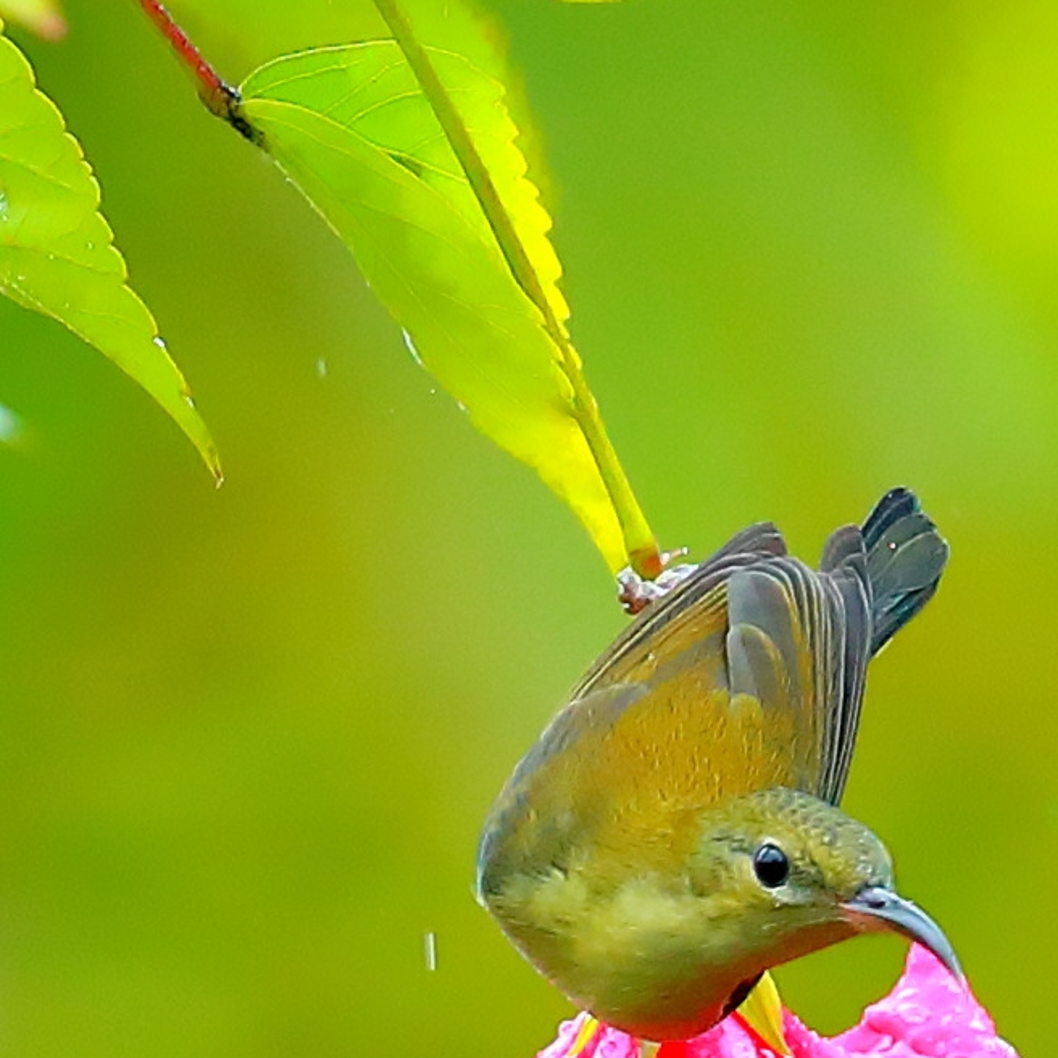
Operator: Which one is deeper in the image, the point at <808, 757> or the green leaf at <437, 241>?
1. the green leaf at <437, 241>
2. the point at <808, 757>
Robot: 2
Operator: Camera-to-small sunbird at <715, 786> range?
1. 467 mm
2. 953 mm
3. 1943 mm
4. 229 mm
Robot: 1
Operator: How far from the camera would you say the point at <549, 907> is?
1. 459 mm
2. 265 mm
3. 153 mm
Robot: 1
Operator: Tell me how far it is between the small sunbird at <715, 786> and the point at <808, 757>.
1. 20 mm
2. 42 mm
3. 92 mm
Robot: 1
